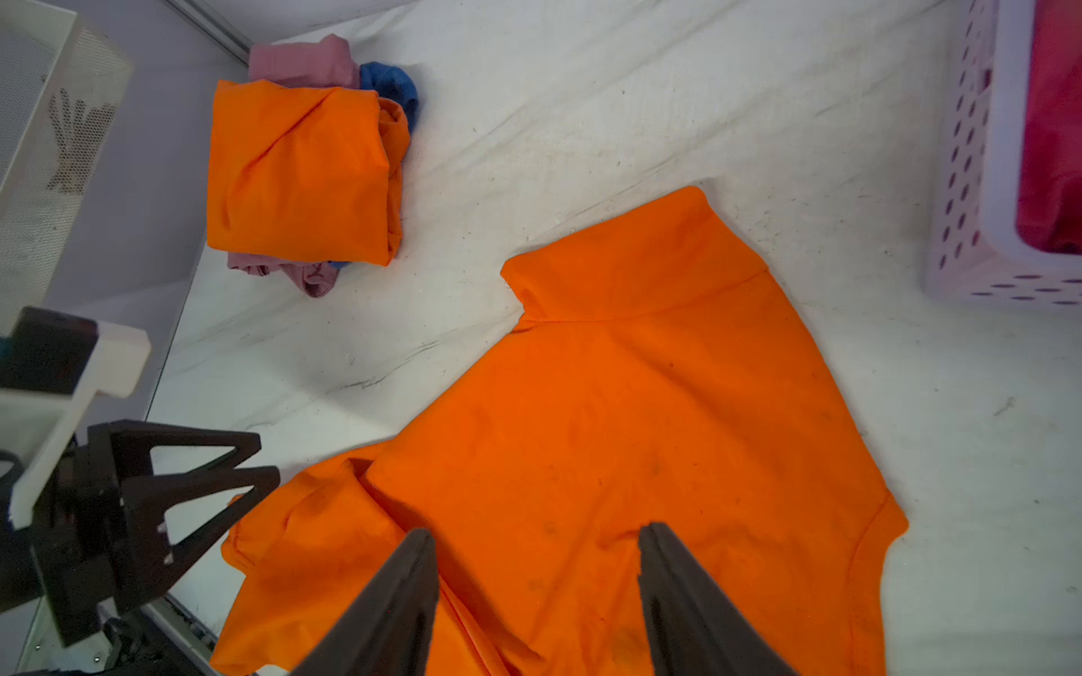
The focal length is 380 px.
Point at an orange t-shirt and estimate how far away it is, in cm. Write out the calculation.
Position in the image: (306, 149)
Edge pixels: (209, 164), (402, 180)
Size in pixels = √((402 − 209)² + (180 − 164)²) = 194 px
True size ≈ 20.4 cm
Depth = focal length × true size / size in pixels = 380 × 20.4 / 194 = 40.0 cm
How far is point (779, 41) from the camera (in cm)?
28.3
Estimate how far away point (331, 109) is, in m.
0.364
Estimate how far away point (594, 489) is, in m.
0.269
